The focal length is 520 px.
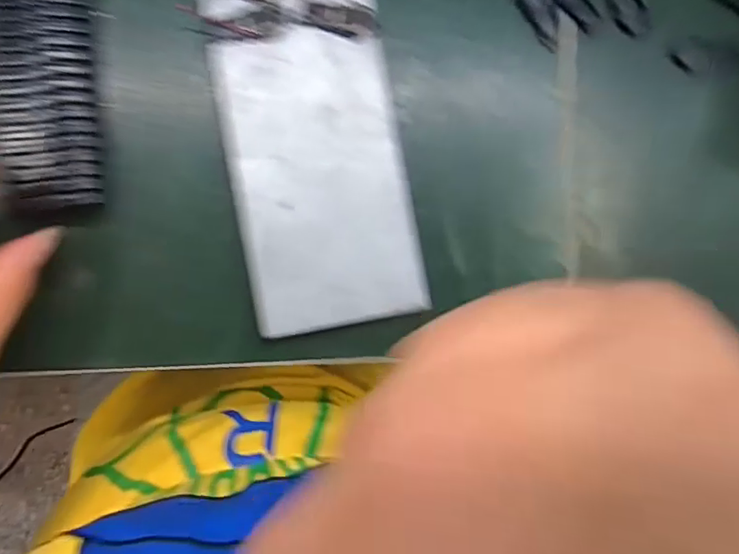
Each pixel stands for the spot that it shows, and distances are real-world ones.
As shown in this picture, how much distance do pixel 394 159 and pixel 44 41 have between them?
0.167 metres

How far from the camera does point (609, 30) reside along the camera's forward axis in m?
0.278

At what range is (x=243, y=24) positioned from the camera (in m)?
0.233

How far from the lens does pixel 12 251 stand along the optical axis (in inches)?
7.82

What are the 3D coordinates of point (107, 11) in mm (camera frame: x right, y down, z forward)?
(-119, -121, 219)

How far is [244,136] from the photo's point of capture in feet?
0.775

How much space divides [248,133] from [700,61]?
0.791ft

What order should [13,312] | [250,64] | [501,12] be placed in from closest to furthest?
[13,312] < [250,64] < [501,12]

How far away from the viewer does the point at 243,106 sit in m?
0.235

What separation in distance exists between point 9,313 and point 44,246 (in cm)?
3.0

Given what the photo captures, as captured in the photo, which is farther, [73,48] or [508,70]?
[508,70]

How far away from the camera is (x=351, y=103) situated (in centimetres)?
24.7

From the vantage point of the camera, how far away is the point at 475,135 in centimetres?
26.9

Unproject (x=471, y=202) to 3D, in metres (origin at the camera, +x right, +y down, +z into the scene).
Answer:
(0.051, -0.040, 0.271)

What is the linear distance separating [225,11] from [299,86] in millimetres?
48

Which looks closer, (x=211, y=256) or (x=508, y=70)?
(x=211, y=256)

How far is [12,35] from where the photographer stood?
0.208 metres

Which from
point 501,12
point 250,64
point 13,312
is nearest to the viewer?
point 13,312

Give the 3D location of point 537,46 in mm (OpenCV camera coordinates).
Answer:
(86, -121, 270)

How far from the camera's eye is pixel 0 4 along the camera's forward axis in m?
0.207

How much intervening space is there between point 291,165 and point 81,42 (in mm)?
108

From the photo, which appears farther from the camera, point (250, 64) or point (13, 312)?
point (250, 64)

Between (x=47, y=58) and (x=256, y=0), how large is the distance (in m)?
0.098
